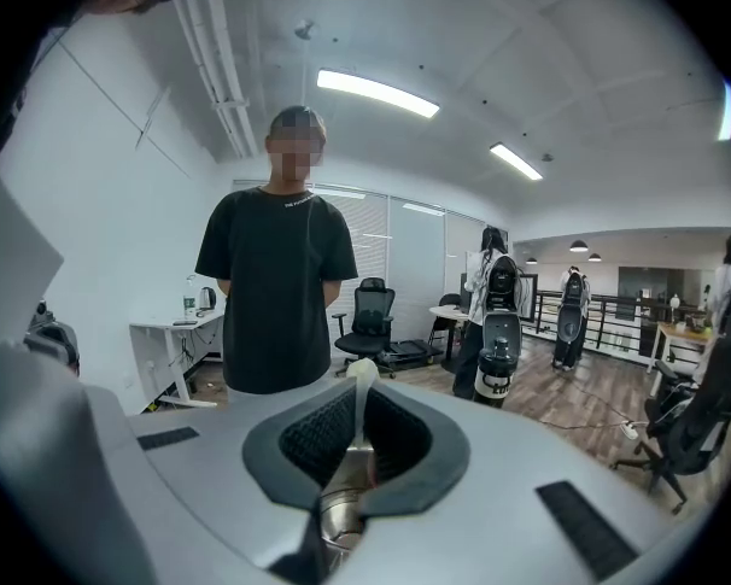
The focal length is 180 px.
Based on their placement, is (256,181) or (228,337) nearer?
(228,337)

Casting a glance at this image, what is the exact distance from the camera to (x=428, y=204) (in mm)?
2724

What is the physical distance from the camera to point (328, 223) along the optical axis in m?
0.570

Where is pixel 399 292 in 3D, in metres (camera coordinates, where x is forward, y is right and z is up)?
(2.687, 0.512, 0.000)

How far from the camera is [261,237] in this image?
0.466 metres

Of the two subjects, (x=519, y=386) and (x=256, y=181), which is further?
(x=256, y=181)

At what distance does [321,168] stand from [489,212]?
3.298m

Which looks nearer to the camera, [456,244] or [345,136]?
[345,136]

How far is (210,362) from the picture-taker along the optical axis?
1.875 m

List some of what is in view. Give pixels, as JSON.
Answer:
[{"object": "thin white tea bag", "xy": [362, 380]}]

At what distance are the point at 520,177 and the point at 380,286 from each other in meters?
3.922

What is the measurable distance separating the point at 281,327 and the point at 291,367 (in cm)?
13.4

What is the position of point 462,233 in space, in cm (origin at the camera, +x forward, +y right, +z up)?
(295.2, 173.8, 105.8)

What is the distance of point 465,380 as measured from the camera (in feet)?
4.836

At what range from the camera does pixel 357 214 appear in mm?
2445

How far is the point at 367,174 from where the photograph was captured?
2.428 metres

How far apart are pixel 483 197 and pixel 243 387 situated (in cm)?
443.0

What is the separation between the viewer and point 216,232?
446 millimetres
